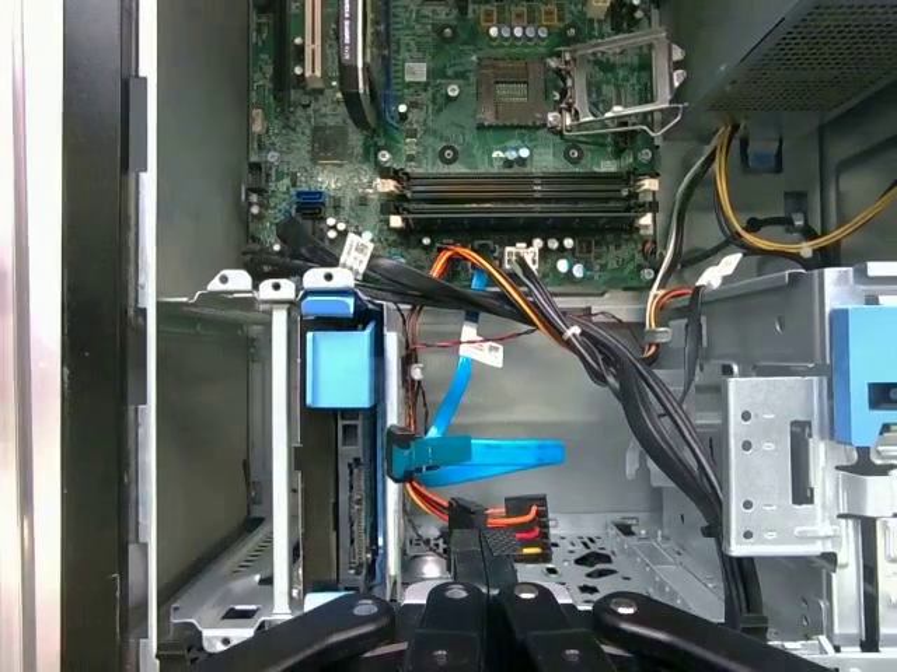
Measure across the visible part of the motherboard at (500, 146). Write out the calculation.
Actual size: about 24.3 cm
Endpoints: (250, 146), (653, 146)
Apparent size = 653 - 250 = 403 px
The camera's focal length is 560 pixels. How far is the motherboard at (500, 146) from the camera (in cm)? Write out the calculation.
Distance = focal length * actual size / apparent size = 560 * 24.3 / 403 = 33.8 cm
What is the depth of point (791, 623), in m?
0.210
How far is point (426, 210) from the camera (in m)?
0.312
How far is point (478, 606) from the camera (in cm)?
10.7
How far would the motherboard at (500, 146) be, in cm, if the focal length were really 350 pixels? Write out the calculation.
Distance = focal length * actual size / apparent size = 350 * 24.3 / 403 = 21.1 cm
